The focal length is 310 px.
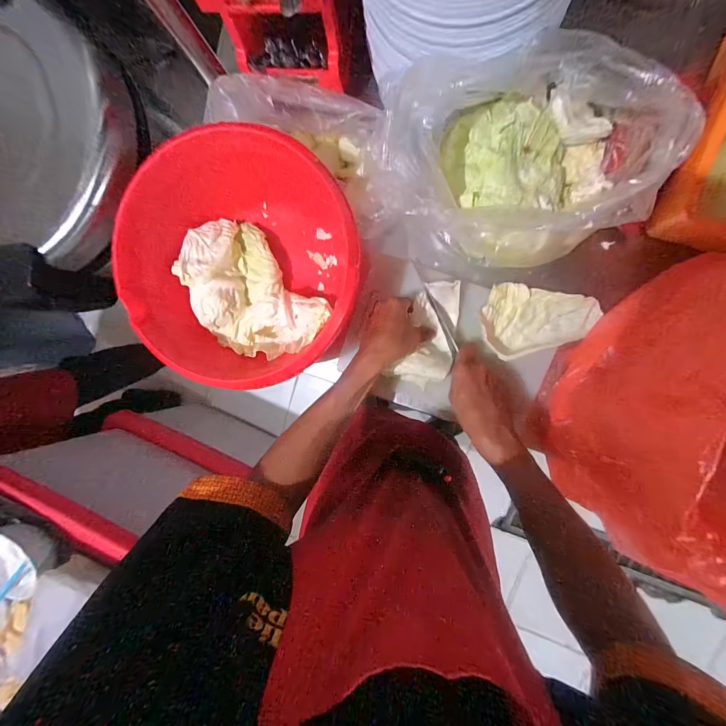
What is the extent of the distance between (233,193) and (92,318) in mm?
1549

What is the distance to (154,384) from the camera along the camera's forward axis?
55.83 inches

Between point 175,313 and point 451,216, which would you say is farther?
point 175,313

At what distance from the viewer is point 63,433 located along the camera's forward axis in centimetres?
117.0

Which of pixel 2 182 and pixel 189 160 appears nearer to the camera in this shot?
pixel 189 160

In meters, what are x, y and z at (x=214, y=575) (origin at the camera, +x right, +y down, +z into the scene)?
(-0.133, 0.190, 0.279)

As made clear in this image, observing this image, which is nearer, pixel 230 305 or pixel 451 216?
pixel 451 216

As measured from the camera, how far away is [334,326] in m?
0.38

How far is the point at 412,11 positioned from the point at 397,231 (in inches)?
8.75

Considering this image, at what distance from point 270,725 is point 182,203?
1.887ft

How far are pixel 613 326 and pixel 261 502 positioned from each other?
0.46m

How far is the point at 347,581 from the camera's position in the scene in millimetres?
356

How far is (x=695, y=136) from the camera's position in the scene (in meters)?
0.28

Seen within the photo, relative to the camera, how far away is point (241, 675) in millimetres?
268

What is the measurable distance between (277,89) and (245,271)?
231mm

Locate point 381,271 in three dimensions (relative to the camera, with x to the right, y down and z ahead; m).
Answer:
(0.029, -0.143, 0.487)

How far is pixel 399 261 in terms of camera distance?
486 millimetres

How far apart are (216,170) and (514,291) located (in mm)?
445

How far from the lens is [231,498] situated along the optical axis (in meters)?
0.31

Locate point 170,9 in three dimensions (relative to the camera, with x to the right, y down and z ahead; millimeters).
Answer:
(-219, -403, 356)

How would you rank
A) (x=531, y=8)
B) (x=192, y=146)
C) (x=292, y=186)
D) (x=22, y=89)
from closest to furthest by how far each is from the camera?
(x=531, y=8)
(x=192, y=146)
(x=292, y=186)
(x=22, y=89)

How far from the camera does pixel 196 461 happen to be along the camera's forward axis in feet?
3.47

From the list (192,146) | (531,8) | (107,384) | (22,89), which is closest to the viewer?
(531,8)
